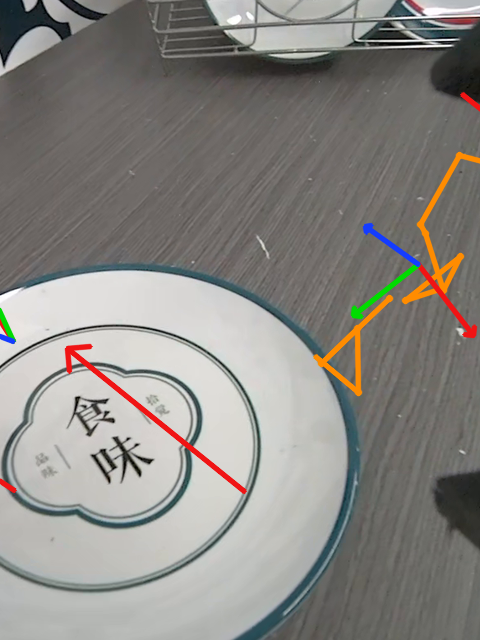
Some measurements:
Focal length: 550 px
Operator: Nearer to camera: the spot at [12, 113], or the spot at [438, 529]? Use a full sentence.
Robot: From the camera's viewpoint, the closer of the spot at [12, 113] and the spot at [438, 529] is the spot at [438, 529].
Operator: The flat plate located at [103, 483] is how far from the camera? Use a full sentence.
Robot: The flat plate located at [103, 483] lies at roughly 23.4 centimeters from the camera.
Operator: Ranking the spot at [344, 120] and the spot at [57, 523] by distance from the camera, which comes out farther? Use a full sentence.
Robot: In this photo, of the spot at [344, 120] and the spot at [57, 523], the more distant one is the spot at [344, 120].
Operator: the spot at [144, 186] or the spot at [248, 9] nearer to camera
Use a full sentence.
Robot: Comparing the spot at [144, 186] and the spot at [248, 9], the smaller distance from the camera belongs to the spot at [144, 186].
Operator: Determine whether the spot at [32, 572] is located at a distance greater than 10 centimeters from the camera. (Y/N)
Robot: Y.
